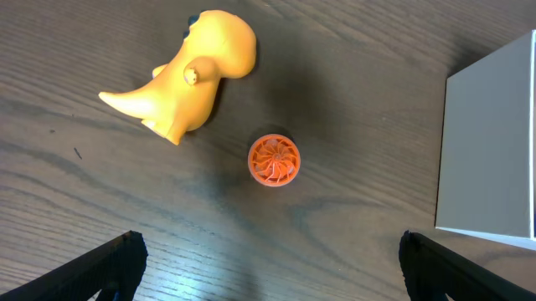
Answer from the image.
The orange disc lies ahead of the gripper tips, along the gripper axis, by 16 cm.
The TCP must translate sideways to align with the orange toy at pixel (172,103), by 8 cm to the left.
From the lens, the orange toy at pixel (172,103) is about 23 cm away.
